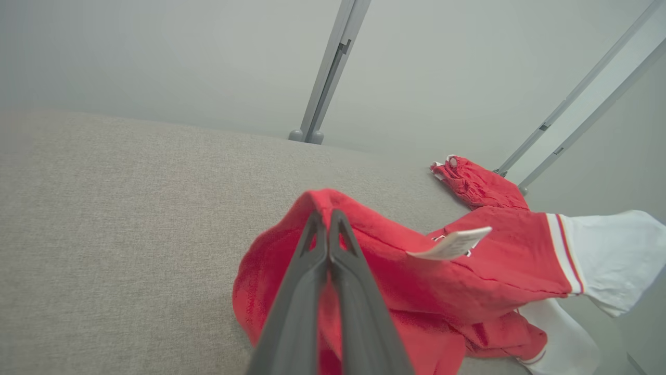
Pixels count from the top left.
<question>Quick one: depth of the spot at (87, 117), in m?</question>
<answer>about 0.316 m</answer>
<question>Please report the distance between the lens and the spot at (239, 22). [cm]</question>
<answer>about 51.5 cm</answer>
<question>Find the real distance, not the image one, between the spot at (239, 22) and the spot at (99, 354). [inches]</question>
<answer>about 23.3 in</answer>
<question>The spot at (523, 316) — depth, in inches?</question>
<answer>about 10.5 in</answer>
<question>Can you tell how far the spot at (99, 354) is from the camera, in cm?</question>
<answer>about 15.4 cm</answer>
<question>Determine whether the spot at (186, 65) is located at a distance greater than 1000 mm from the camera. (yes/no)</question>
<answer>no</answer>
